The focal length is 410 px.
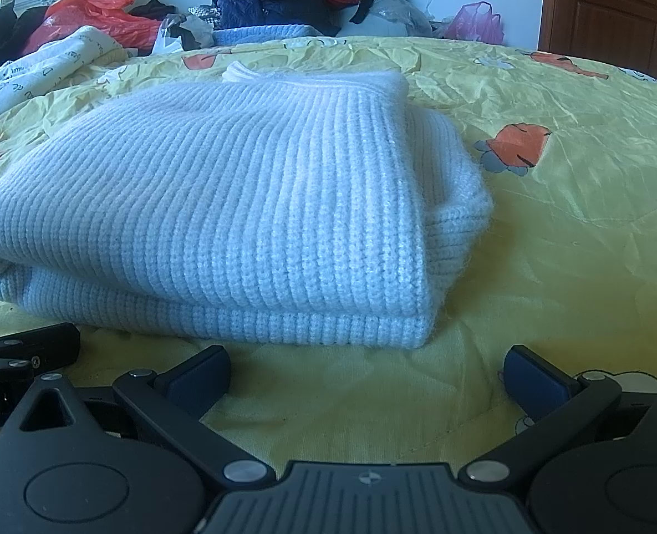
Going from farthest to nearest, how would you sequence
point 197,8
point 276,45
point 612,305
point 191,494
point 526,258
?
1. point 197,8
2. point 276,45
3. point 526,258
4. point 612,305
5. point 191,494

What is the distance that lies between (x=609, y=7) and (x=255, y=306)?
8.092ft

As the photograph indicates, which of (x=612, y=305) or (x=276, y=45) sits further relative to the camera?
(x=276, y=45)

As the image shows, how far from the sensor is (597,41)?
1.630 meters

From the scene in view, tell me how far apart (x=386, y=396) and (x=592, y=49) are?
242.0 cm

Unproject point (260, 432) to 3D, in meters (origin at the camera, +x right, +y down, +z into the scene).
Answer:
(-0.022, 0.052, 0.122)

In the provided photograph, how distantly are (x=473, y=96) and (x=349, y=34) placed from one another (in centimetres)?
148.5

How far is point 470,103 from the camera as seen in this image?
34.9 cm

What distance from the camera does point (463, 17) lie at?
1.618m

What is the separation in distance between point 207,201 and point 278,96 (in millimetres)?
81

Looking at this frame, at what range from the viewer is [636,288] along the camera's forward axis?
5.98 inches

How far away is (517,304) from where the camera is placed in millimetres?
156

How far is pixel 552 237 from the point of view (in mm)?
187

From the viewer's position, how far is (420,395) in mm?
129

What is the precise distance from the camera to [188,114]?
171 millimetres

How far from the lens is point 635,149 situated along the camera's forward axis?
261 mm

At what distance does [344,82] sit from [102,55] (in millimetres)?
722

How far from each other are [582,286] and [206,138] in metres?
0.174

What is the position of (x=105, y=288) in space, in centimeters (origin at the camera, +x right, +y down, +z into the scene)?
(-8.6, 0.9, 14.2)

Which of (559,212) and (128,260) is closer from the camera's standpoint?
(128,260)

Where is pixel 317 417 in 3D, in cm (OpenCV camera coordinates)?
(-0.4, 4.8, 12.5)

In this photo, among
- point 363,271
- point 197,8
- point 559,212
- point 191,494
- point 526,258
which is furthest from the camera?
point 197,8

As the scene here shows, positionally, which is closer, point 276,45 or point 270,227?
point 270,227
